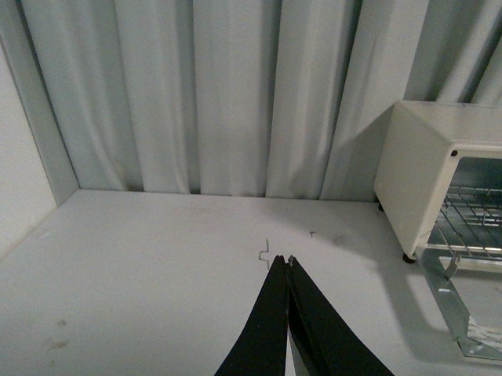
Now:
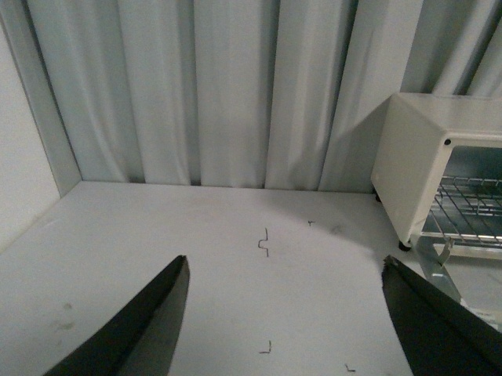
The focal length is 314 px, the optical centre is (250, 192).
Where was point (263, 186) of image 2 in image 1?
[263, 195]
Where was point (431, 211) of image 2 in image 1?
[436, 223]
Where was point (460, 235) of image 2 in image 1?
[466, 247]
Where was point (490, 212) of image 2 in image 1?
[496, 223]
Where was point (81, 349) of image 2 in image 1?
on the gripper
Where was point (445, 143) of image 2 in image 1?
[452, 155]
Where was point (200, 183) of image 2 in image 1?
[199, 192]
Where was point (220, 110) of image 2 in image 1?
[220, 118]
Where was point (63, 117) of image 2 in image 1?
[60, 124]
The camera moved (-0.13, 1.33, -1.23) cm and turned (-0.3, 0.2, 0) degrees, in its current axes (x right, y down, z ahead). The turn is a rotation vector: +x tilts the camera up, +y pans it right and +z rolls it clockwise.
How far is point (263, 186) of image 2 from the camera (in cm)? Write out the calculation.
In image 1: (263, 195)
Lens distortion: small
Without the rotation = (263, 195) rotated by (0.3, -0.2, 0) degrees = (262, 193)
Shift in y = 193 - 186 = 7 px, too small to triangulate
Depth by eye: about 64.8 cm
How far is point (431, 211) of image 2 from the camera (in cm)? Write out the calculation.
In image 1: (436, 223)
Lens distortion: small
Without the rotation = (436, 223) rotated by (0.3, -0.2, 0) degrees = (434, 221)
Shift in y = 221 - 211 = 10 px
Pixels from centre = 221 - 192 = 29 px
Depth = (focal length * move down - pixels from centre * move ahead) / shift = (314 * 1.33 - 29 * (-1.23)) / 10 = (417.62 - (-35.67)) / 10 = 453.29 / 10 = 45.3 cm
